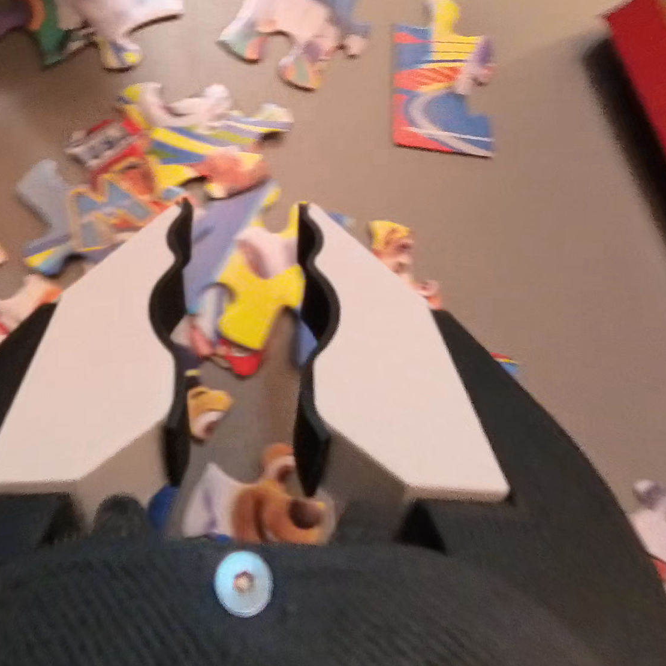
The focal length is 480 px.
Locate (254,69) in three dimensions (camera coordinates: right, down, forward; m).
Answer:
(-0.032, -0.108, 0.179)

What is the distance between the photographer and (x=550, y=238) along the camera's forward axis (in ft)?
0.726

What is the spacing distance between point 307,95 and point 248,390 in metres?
0.120

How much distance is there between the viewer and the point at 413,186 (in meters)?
0.202

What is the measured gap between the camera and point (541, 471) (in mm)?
75

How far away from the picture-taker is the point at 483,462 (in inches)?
2.93

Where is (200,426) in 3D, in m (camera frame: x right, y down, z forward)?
(-0.049, 0.032, 0.175)

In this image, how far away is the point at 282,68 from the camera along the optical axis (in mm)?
181

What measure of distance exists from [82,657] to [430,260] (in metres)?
0.179

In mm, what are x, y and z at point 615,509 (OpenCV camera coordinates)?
(34, 21, 73)

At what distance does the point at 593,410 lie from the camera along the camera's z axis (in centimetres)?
22.6

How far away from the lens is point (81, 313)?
0.276 feet

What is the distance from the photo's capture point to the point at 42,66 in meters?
0.152

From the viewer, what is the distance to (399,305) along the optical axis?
0.098m
